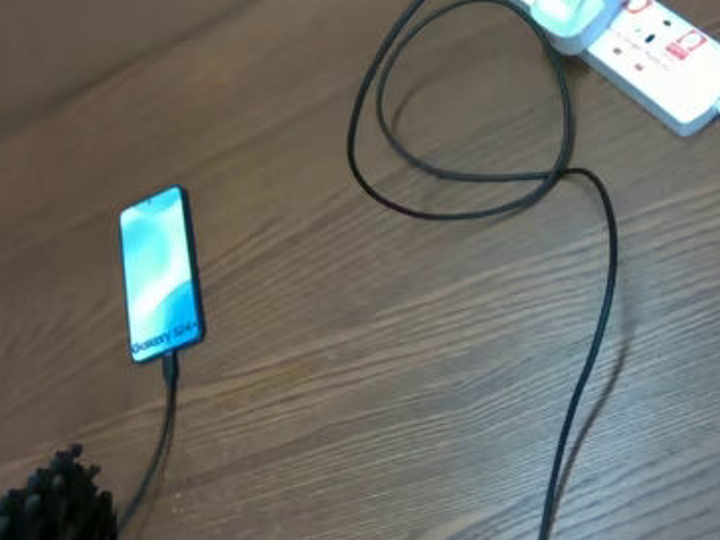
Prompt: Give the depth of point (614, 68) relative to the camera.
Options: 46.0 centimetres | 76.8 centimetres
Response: 46.0 centimetres

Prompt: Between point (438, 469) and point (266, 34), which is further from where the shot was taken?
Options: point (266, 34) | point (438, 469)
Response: point (266, 34)

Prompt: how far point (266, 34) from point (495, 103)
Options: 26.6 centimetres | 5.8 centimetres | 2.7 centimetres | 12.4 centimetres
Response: 26.6 centimetres

